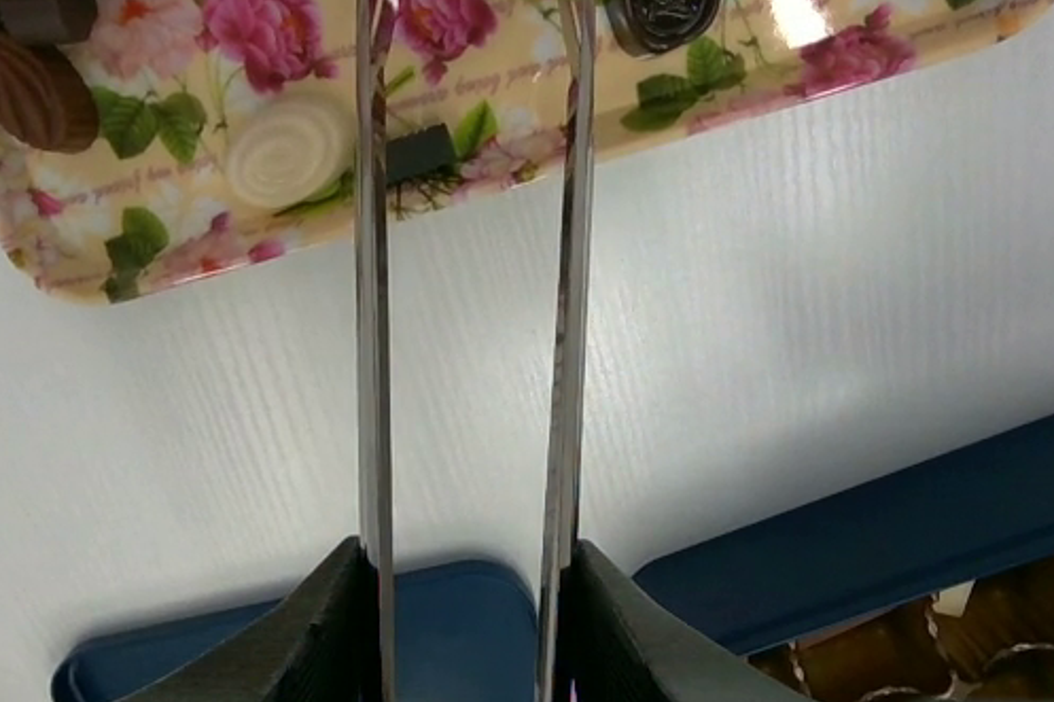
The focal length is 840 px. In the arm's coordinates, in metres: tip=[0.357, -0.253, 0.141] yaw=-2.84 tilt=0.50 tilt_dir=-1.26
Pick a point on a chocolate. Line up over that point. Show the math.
Chocolate: pixel (28, 85)
Where the gripper would land: (472, 372)
Error right in the image: about -0.116 m
Error up in the image: about 0.083 m
Image right, in the arm's axes = (cos(yaw), sin(yaw)) = (cos(-2.84), sin(-2.84)) = (-0.955, -0.297)
Image up, in the arm's axes = (-sin(yaw), cos(yaw)) = (0.297, -0.955)
Move = error right * image right + error up * image up = -0.116 * (-0.955, -0.297) + 0.083 * (0.297, -0.955) = (0.135, -0.045) m
Target = tip + move = (0.357, -0.253) + (0.135, -0.045) = (0.492, -0.298) m
Distance to move = sqrt(0.135^2 + (-0.045)^2) = 0.142 m
Already lined up (within 0.02 m)? 0.142 >= 0.02, so no
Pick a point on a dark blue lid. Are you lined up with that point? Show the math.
Dark blue lid: pixel (467, 613)
Where the gripper would land: (472, 372)
Error right in the image: about -0.002 m
Error up in the image: about -0.090 m
Image right, in the arm's axes = (cos(yaw), sin(yaw)) = (cos(-2.84), sin(-2.84)) = (-0.955, -0.297)
Image up, in the arm's axes = (-sin(yaw), cos(yaw)) = (0.297, -0.955)
Move = error right * image right + error up * image up = -0.002 * (-0.955, -0.297) + (-0.090) * (0.297, -0.955) = (-0.025, 0.087) m
Target = tip + move = (0.357, -0.253) + (-0.025, 0.087) = (0.332, -0.166) m
Distance to move = sqrt((-0.025)^2 + 0.087^2) = 0.091 m
Lined up (within 0.02 m)? 0.091 >= 0.02, so no
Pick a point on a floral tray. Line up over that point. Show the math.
Floral tray: pixel (194, 51)
Where the gripper would land: (472, 372)
Error right in the image: about -0.075 m
Error up in the image: about 0.091 m
Image right, in the arm's axes = (cos(yaw), sin(yaw)) = (cos(-2.84), sin(-2.84)) = (-0.955, -0.297)
Image up, in the arm's axes = (-sin(yaw), cos(yaw)) = (0.297, -0.955)
Move = error right * image right + error up * image up = -0.075 * (-0.955, -0.297) + 0.091 * (0.297, -0.955) = (0.099, -0.065) m
Target = tip + move = (0.357, -0.253) + (0.099, -0.065) = (0.456, -0.318) m
Distance to move = sqrt(0.099^2 + (-0.065)^2) = 0.118 m
Already lined up (within 0.02 m)? 0.118 >= 0.02, so no
